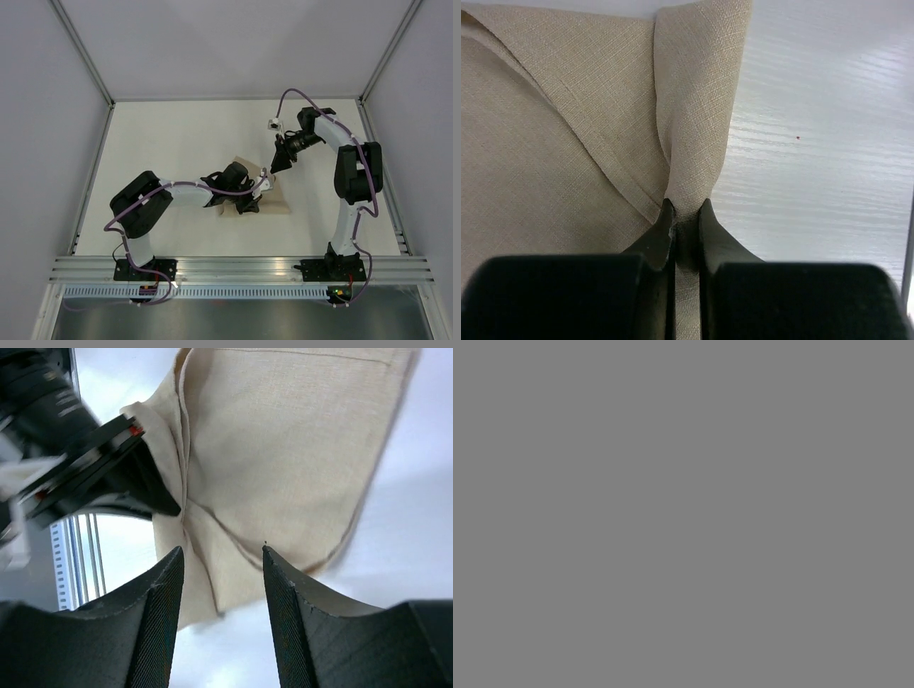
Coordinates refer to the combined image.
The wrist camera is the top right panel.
Euclidean distance to the napkin near column 560, row 134 from fingertips = 80 millimetres
